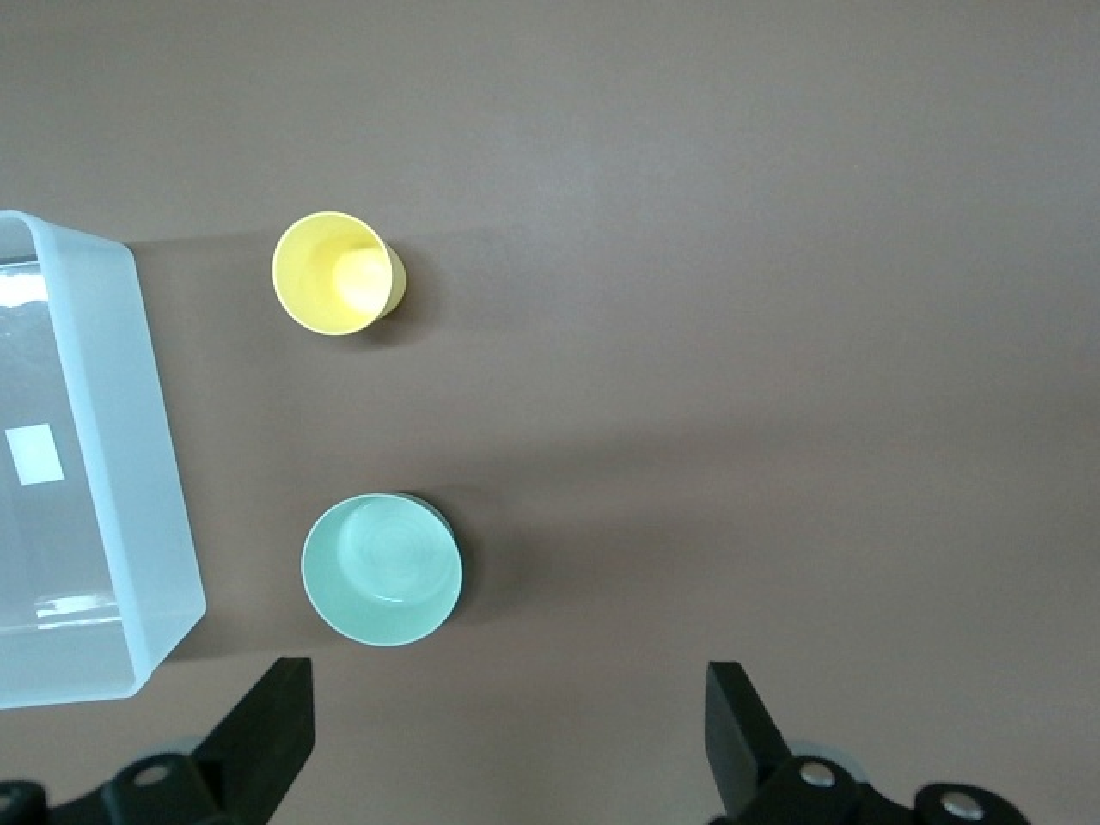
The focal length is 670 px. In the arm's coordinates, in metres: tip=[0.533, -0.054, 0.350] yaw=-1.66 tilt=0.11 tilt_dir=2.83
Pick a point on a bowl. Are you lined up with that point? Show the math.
Bowl: at (382, 571)
Spot straight below the gripper: (552, 411)
Error right in the image ≈ -0.141 m
Error up in the image ≈ -0.128 m
Image right, in the arm's axes = (cos(yaw), sin(yaw)) = (cos(-1.66), sin(-1.66)) = (-0.089, -0.996)
Image up, in the arm's axes = (-sin(yaw), cos(yaw)) = (0.996, -0.089)
Move = error right × image right + error up × image up = -0.141 × (-0.089, -0.996) + (-0.128) × (0.996, -0.089) = (-0.115, 0.152) m
Goal = tip + move = (0.533, -0.054) + (-0.115, 0.152) = (0.418, 0.098) m
Length of the move = √((-0.115)² + 0.152²) = 0.191 m
Lined up (within 0.02 m)? 0.191 ≥ 0.02, so no
